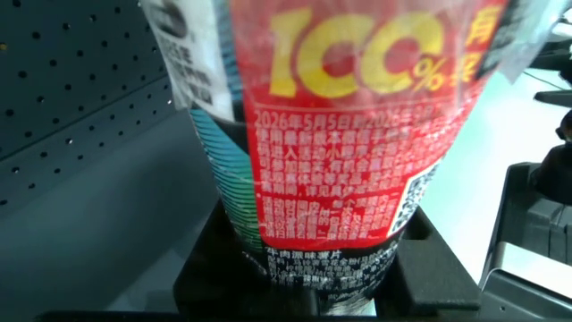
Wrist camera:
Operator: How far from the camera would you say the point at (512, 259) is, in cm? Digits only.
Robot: 39.8
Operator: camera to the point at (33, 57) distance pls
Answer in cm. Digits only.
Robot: 24.3
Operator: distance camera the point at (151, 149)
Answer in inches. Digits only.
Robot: 13.7
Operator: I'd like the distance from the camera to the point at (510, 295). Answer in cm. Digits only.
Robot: 38.7
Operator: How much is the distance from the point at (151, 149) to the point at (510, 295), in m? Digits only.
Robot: 0.501
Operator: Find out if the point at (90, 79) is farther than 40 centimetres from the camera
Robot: Nope.
